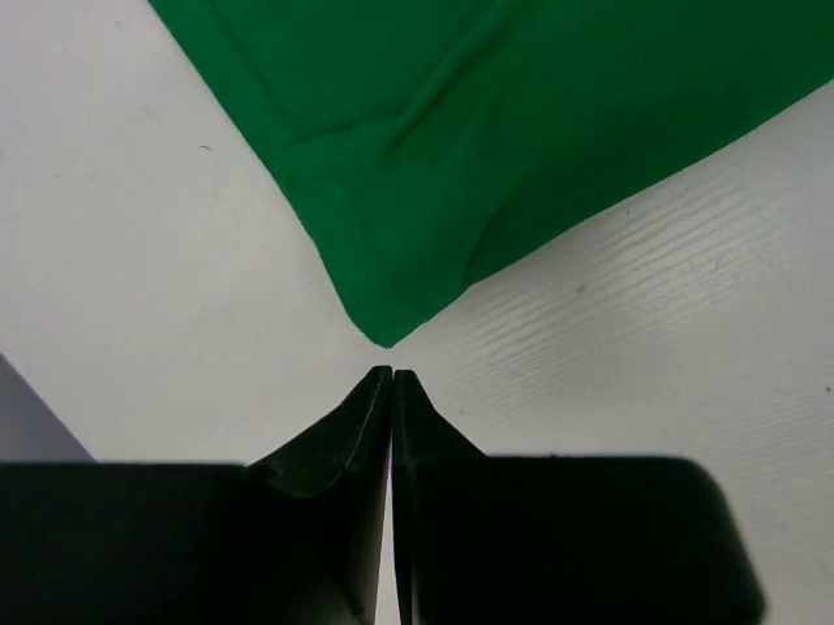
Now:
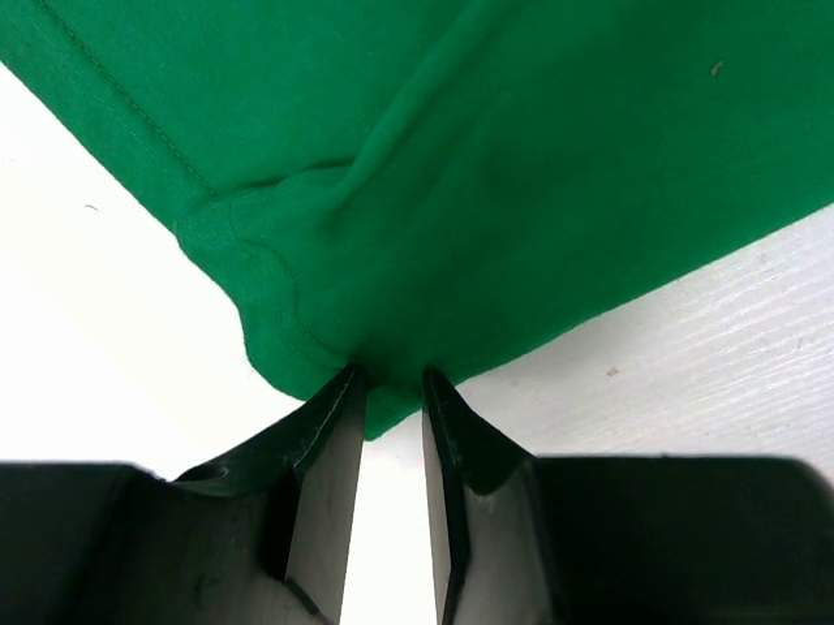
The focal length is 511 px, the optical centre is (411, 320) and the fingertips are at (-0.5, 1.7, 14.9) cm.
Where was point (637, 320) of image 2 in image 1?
[599, 240]
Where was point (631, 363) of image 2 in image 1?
[594, 281]
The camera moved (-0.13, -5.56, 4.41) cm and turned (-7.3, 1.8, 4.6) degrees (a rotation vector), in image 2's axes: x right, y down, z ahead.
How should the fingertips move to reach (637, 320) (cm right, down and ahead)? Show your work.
Same point in image 1: (599, 240)
Lens distortion: small
Without the rotation = (599, 240) rotated by (7.3, -1.8, -4.6) degrees = (577, 158)
Disparity in y = 158 - 320 = -162 px
Pixels from centre = 158 - 320 = -162 px
Depth = (focal length * move down - pixels from centre * move ahead) / disparity = (511 * (-5.56) - (-162) * 4.41) / (-162) = (-2841.16 - (-714.42)) / (-162) = -2126.74 / (-162) = 13.1 cm
Right of the camera = (x - centre x) * depth / focal length = (637 - 411) * 13.1 / 511 = 5.8 cm
Down from the camera = (y - centre y) * depth / focal length = (320 - 320) * 13.1 / 511 = 0.0 cm
From the fingertips = (right, down, depth) - fingertips = (5.8, 0.0, 13.1) - (-0.5, 1.7, 14.9) = (6.3, -1.7, -1.8) cm
Is that point where the fingertips would close? no
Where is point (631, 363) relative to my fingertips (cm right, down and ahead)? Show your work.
Same point in image 1: (594, 281)
Lens distortion: small
Without the rotation = (594, 281) rotated by (7.3, -1.8, -4.6) degrees = (573, 201)
Disparity in y = 201 - 363 = -162 px
Pixels from centre = 201 - 320 = -119 px
Depth = (focal length * move down - pixels from centre * move ahead) / disparity = (511 * (-5.56) - (-119) * 4.41) / (-162) = (-2841.16 - (-524.79)) / (-162) = -2316.37 / (-162) = 14.3 cm
Right of the camera = (x - centre x) * depth / focal length = (631 - 411) * 14.3 / 511 = 6.2 cm
Down from the camera = (y - centre y) * depth / focal length = (363 - 320) * 14.3 / 511 = 1.2 cm
From the fingertips = (right, down, depth) - fingertips = (6.2, 1.2, 14.3) - (-0.5, 1.7, 14.9) = (6.7, -0.5, -0.6) cm
Is that point where the fingertips would close? no
